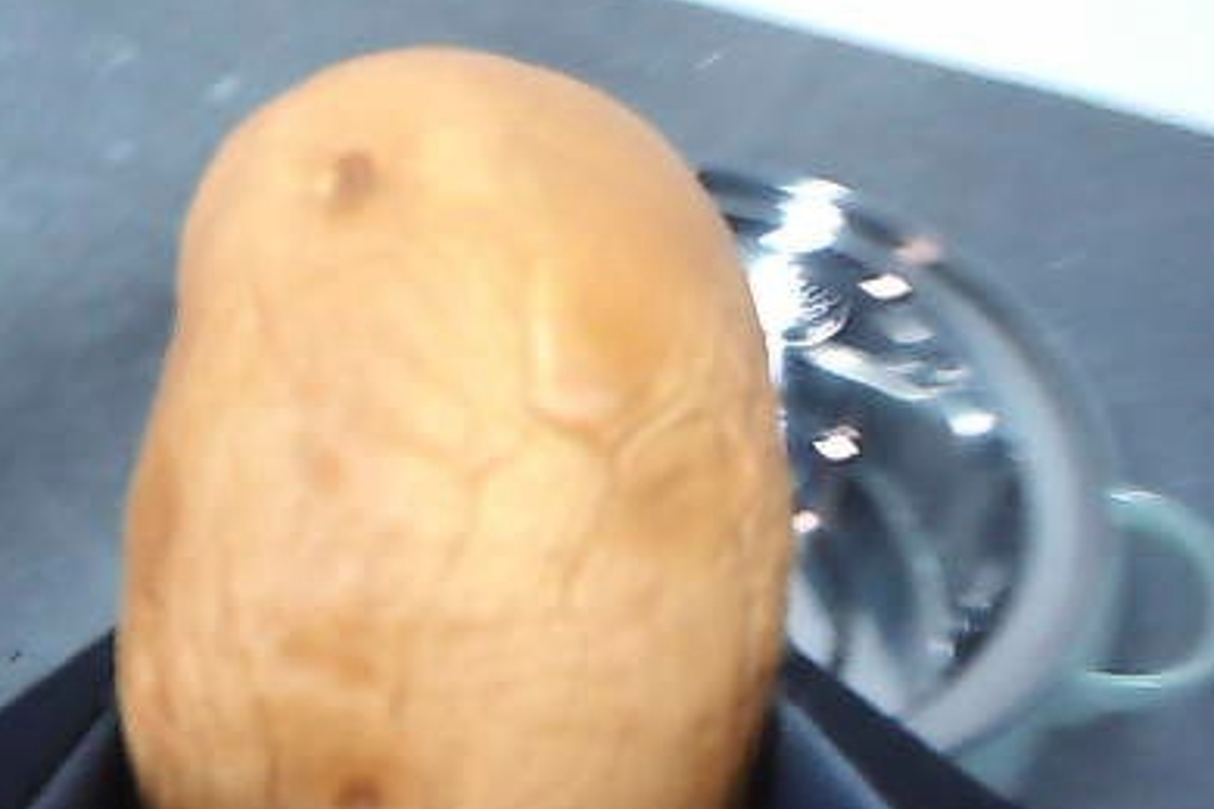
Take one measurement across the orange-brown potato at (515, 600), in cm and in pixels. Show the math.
Actual span ≈ 4.7 cm
Endpoints: (124, 571), (783, 620)
Apparent span = √((783 − 124)² + (620 − 571)²) = 661 px
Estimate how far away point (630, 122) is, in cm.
10.8
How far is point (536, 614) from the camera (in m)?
0.088
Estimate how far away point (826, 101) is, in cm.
71.3
